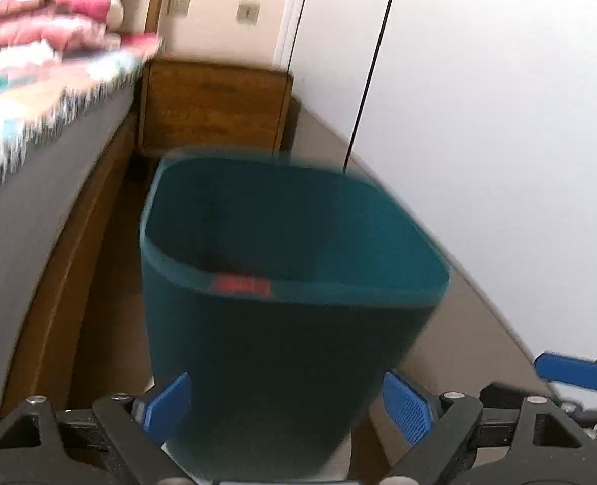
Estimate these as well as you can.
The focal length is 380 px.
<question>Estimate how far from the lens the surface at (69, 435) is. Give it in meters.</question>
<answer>0.07 meters</answer>
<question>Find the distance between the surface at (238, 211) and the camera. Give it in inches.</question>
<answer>15 inches</answer>
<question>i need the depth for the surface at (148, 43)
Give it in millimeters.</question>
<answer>1134 millimeters</answer>
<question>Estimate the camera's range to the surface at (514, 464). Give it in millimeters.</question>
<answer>55 millimeters</answer>
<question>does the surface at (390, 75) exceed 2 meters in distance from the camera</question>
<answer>no</answer>
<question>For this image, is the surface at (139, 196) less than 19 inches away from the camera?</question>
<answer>no</answer>
